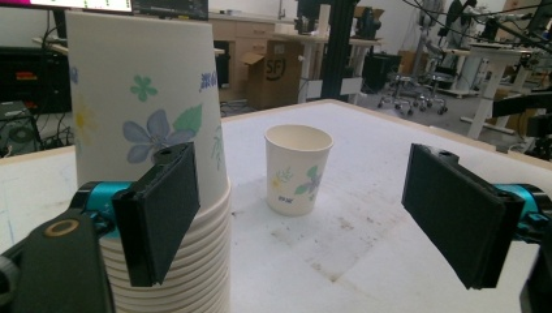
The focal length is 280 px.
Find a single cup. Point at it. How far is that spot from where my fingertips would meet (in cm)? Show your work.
Where the fingertips would meet: at (300, 174), depth ≈ 11.4 cm
Single cup: at (298, 168), depth ≈ 26.6 cm
Forward = object depth - fingertip depth = 26.6 - 11.4 = 15.2 cm
Right of the fingertips ≈ 1.2 cm
Down from the fingertips ≈ 0.4 cm
Distance = sqrt(forward^2 + right^2 + down^2) = sqrt(15.2^2 + 1.2^2 + 0.4^2) = 15.3 cm
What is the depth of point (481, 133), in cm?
276.6
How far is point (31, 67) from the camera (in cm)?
210.1
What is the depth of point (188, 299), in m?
0.139
